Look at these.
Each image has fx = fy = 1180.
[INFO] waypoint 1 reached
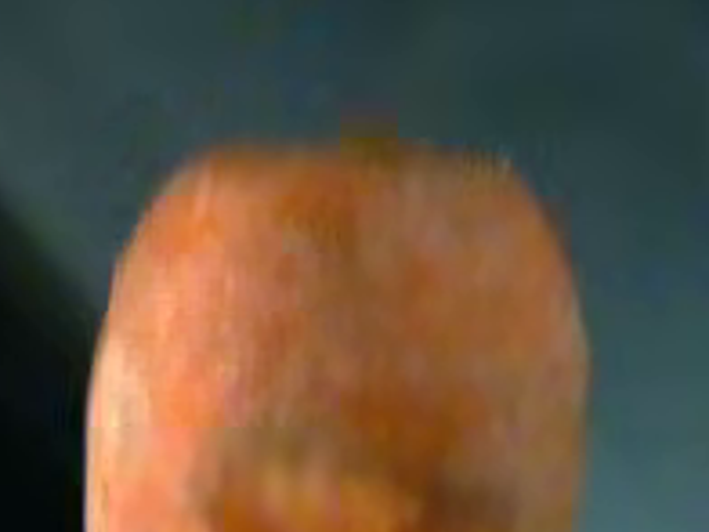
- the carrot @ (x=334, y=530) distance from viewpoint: 68 mm
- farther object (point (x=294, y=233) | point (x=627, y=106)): point (x=627, y=106)
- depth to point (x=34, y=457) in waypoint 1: 206 mm
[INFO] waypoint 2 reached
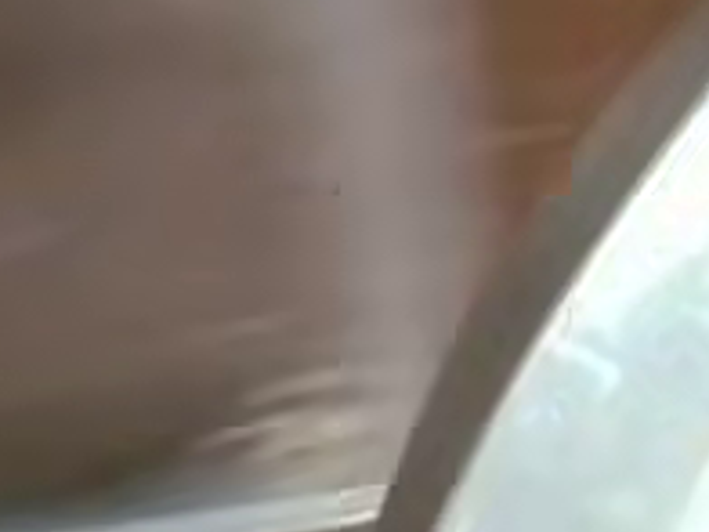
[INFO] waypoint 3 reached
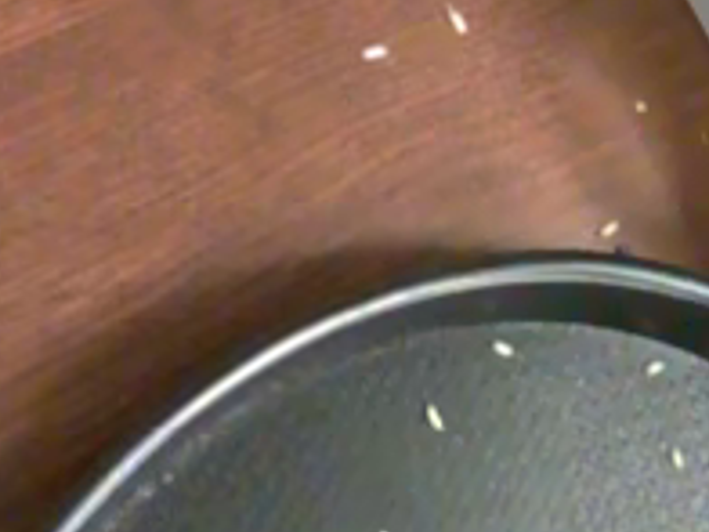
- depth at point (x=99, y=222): 277 mm
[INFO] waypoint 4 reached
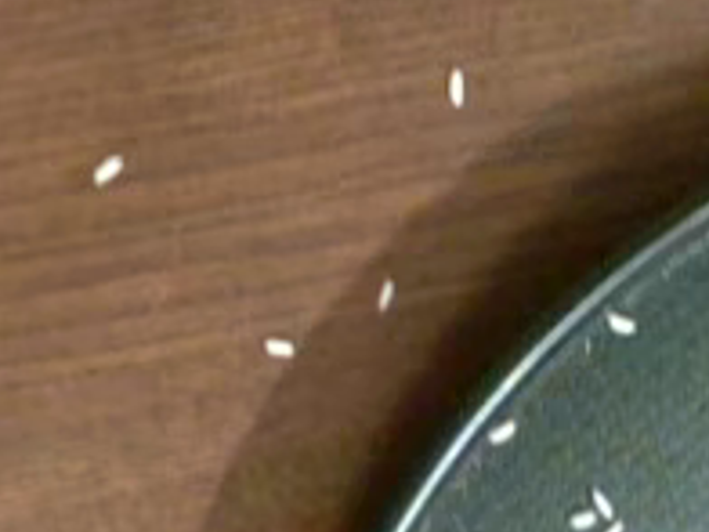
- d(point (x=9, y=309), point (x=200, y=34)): 65 mm
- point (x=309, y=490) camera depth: 243 mm
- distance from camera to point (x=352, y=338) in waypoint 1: 69 mm
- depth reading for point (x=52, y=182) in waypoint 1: 199 mm
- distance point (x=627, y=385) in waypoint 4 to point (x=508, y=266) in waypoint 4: 37 mm
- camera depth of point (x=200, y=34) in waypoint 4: 231 mm
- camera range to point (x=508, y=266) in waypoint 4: 248 mm
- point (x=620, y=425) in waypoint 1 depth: 192 mm
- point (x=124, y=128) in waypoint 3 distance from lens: 283 mm
